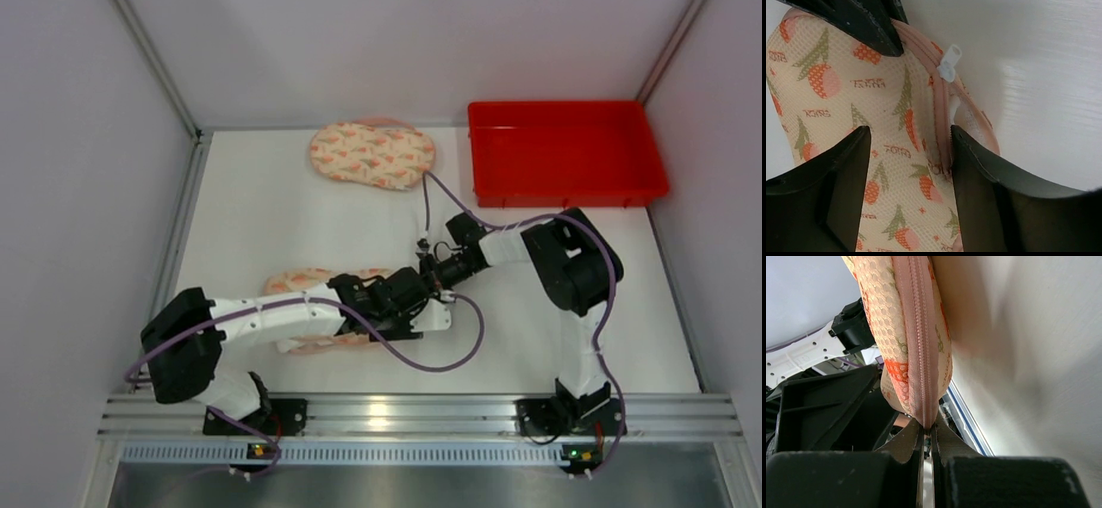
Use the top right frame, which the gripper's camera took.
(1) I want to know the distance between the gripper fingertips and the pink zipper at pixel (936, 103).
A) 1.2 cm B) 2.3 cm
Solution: B)
